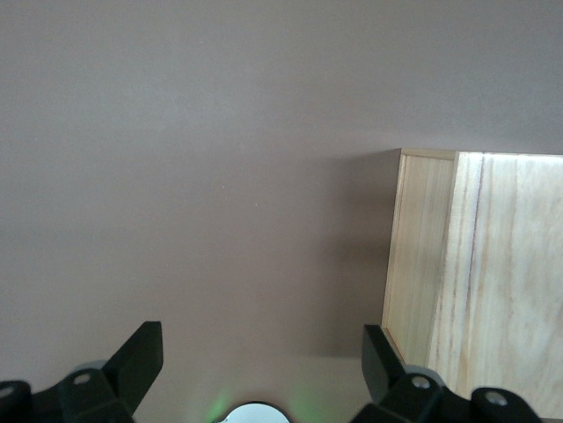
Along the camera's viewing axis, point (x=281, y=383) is 69 cm out.
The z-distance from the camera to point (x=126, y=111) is 59 cm.
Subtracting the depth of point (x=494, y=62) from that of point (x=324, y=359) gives 12 cm.
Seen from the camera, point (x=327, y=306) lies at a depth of 66 cm.
